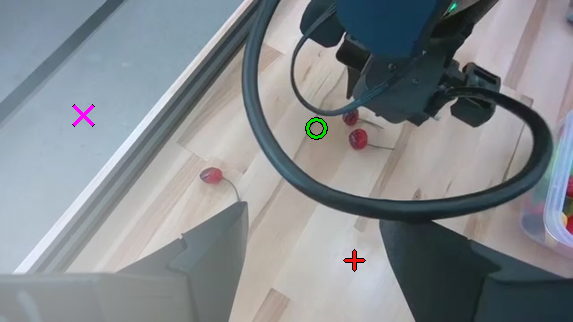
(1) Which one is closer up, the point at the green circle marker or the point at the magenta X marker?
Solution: Between the point at the green circle marker and the point at the magenta X marker, the one that comes first in depth is the point at the green circle marker.
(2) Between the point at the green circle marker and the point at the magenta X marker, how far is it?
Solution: The point at the magenta X marker and the point at the green circle marker sit about 130.0 centimetres from each other.
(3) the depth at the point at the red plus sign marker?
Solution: Relative to the camera, the point at the red plus sign marker sits at a depth of 30.2 centimetres.
